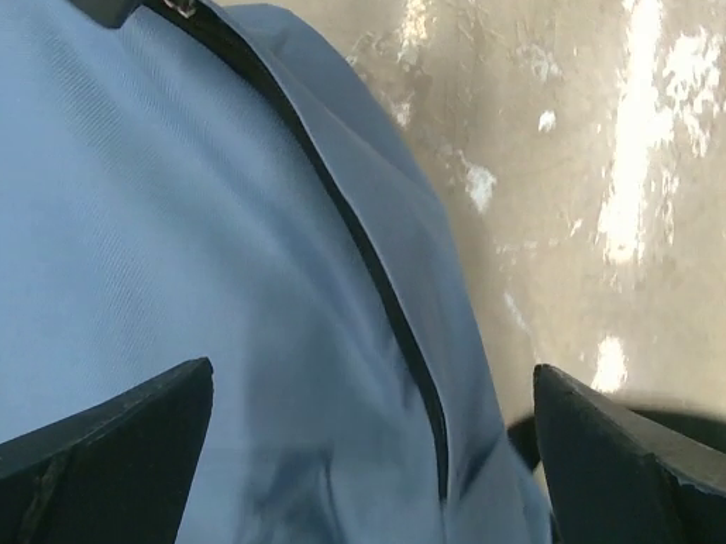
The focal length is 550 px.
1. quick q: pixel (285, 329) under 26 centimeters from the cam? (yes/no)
Yes
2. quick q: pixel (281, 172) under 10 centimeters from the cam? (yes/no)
No
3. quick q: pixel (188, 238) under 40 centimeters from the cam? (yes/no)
Yes
